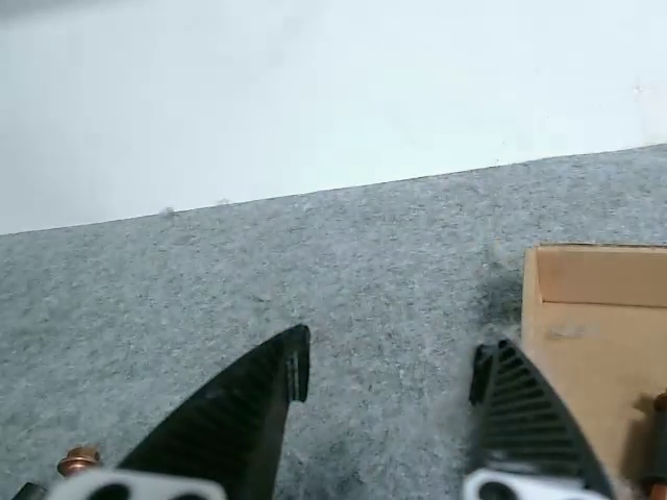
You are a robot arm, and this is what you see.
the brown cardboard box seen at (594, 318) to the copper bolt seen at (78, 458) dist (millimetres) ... 285
